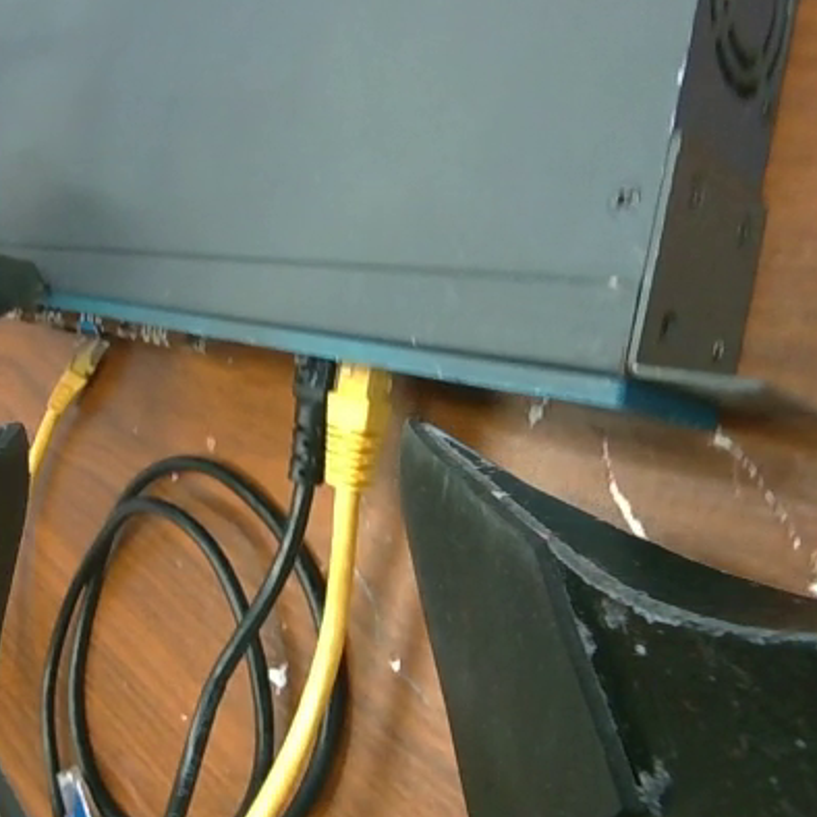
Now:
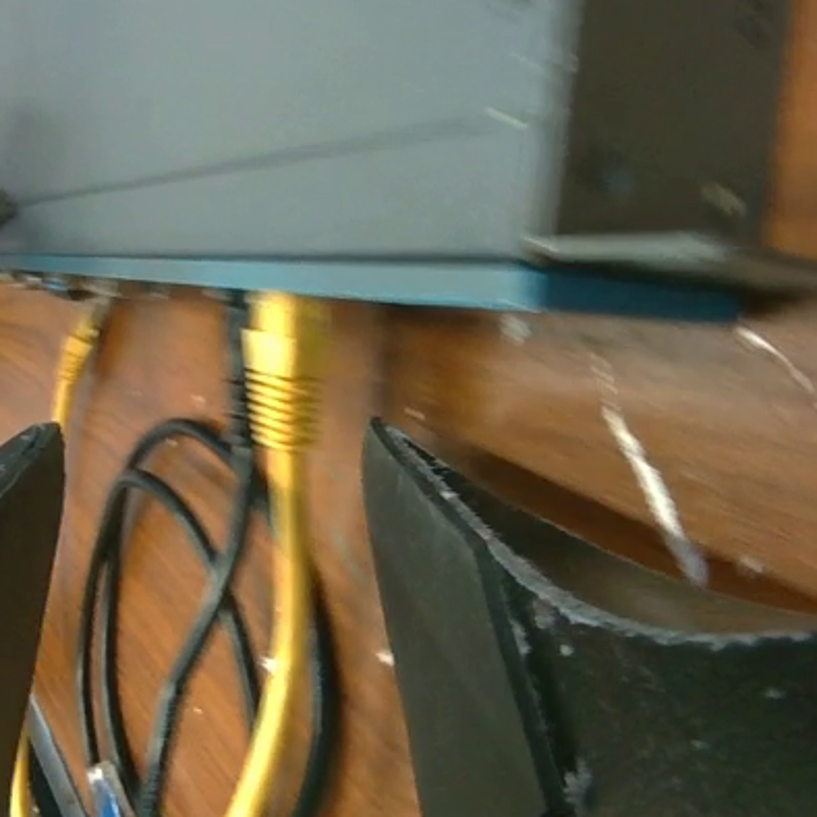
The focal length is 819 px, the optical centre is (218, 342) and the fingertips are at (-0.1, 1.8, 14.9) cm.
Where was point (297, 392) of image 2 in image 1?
[365, 445]
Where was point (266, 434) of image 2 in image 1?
[332, 476]
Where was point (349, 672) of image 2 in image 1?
[357, 678]
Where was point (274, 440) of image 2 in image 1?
[340, 481]
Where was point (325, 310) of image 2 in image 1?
[387, 381]
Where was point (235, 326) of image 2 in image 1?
[304, 386]
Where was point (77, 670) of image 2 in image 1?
[43, 682]
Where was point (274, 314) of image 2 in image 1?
[351, 380]
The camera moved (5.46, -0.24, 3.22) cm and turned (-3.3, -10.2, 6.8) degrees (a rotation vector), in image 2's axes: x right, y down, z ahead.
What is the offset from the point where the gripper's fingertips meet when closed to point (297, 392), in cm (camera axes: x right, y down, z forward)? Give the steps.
In image 1: (365, 445)
Lens distortion: small
Corrected for the turn = (365, 445) rotated by (3.3, 10.2, -6.8) degrees = (530, 374)
Shift in x = 530 - 297 = 233 px
Pixels from centre = 530 - 218 = 312 px
Depth = (focal length · move right - pixels from centre · move ahead) / shift = (819 · 5.46 - 312 · 3.22) / 233 = (4471.74 - 1004.64) / 233 = 3467.1 / 233 = 14.9 cm
Right of the camera = (x - centre x) · depth / focal length = (297 - 218) · 14.9 / 819 = 1.4 cm
Down from the camera = (y - centre y) · depth / focal length = (392 - 342) · 14.9 / 819 = 0.9 cm
Offset = (right, down, depth) - fingertips = (1.4, 0.9, 14.9) - (-0.1, 1.8, 14.9) = (1.5, -0.9, 0.0) cm
If I closed now, would that point be between the fingertips? maybe
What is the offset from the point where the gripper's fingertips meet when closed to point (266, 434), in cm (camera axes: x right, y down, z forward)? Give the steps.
In image 1: (332, 476)
Lens distortion: small
Corrected for the turn = (332, 476) rotated by (3.3, 10.2, -6.8) degrees = (497, 409)
Shift in x = 497 - 266 = 231 px
Pixels from centre = 497 - 218 = 279 px
Depth = (focal length · move right - pixels from centre · move ahead) / shift = (819 · 5.46 - 279 · 3.22) / 231 = (4471.74 - 898.38) / 231 = 3573.36 / 231 = 15.5 cm
Right of the camera = (x - centre x) · depth / focal length = (266 - 218) · 15.5 / 819 = 0.9 cm
Down from the camera = (y - centre y) · depth / focal length = (434 - 342) · 15.5 / 819 = 1.7 cm
Offset = (right, down, depth) - fingertips = (0.9, 1.7, 15.5) - (-0.1, 1.8, 14.9) = (1.0, -0.1, 0.6) cm
If I closed now, would that point be between the fingertips? yes
